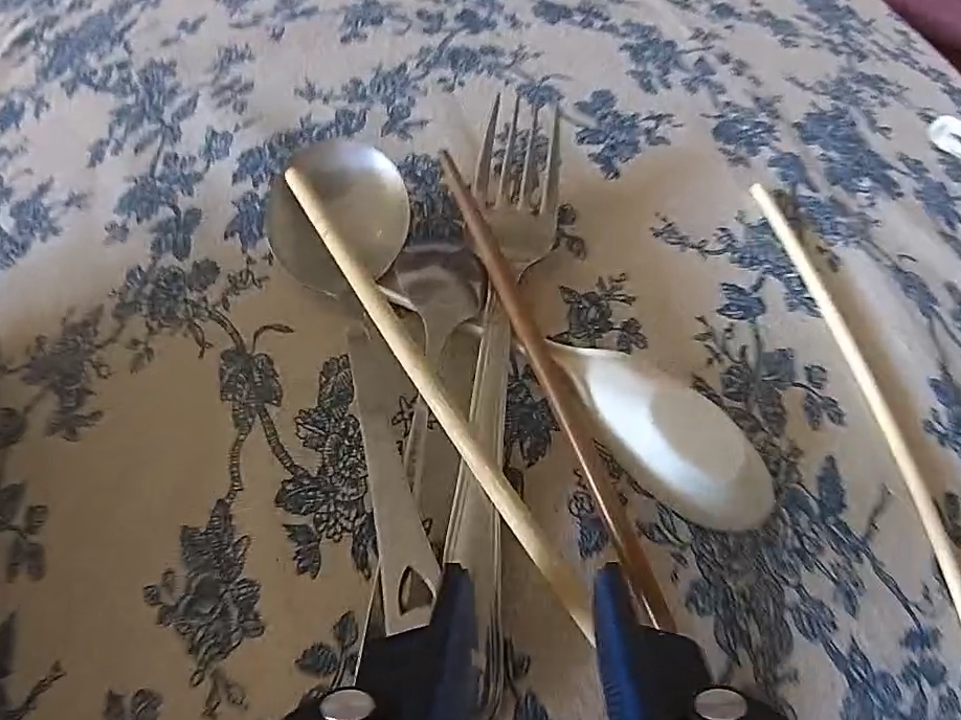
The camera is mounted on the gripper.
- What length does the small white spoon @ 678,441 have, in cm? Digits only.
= 6.4
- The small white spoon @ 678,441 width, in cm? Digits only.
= 2.7
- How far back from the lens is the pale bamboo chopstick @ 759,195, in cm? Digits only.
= 21.7
